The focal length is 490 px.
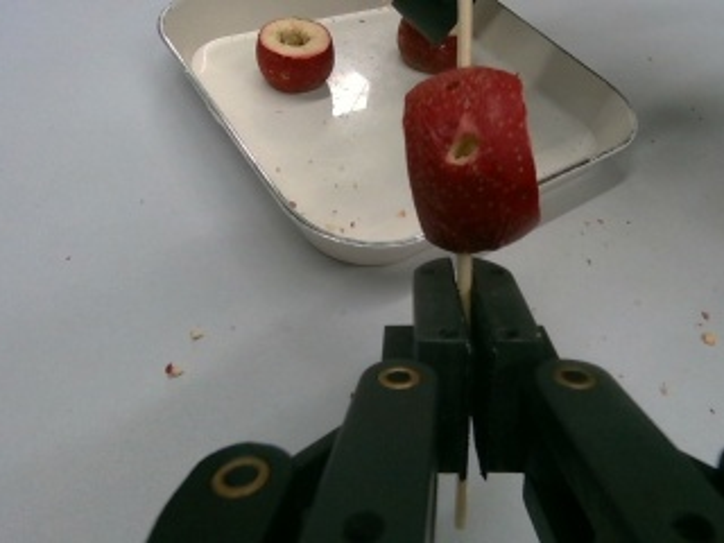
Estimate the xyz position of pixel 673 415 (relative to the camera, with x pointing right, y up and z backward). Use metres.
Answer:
(0.089, -0.041, -0.132)

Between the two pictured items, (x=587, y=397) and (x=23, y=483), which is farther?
(x=23, y=483)

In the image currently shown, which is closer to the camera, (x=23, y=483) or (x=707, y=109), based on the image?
(x=23, y=483)

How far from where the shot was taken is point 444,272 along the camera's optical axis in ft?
0.32

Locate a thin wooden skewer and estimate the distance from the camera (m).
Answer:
(464, 272), 0.089 m

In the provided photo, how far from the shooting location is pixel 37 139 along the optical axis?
0.17 m

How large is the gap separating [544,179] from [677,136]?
105mm

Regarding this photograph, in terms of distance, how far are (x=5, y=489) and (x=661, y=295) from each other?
0.613 ft

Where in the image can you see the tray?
(222, 116)

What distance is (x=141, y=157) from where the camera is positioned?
17.4 centimetres

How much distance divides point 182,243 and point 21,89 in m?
0.10

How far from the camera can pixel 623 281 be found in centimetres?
15.9

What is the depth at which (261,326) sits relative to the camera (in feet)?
0.46

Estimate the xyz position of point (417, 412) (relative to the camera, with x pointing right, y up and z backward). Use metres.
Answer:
(0.007, -0.018, -0.062)

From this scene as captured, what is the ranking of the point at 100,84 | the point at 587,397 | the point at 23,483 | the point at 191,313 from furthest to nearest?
the point at 100,84, the point at 191,313, the point at 23,483, the point at 587,397

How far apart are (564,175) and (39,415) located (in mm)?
163

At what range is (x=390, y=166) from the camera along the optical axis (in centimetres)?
17.7

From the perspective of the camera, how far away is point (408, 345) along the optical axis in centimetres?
8.4

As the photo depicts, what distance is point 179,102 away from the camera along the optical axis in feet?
0.63
